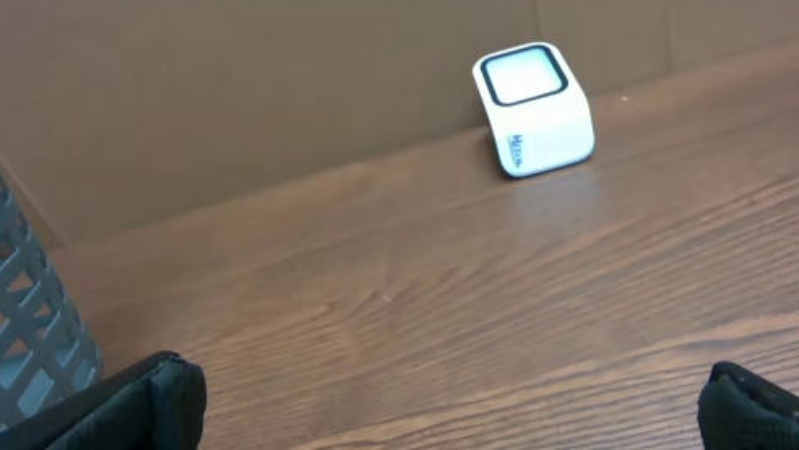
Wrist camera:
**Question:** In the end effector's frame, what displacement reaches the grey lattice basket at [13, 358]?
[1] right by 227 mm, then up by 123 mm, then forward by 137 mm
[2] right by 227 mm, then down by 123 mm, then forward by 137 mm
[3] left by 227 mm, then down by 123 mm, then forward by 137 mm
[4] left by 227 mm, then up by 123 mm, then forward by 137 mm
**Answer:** 3

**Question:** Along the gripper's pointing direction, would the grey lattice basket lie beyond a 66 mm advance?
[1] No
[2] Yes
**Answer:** 2

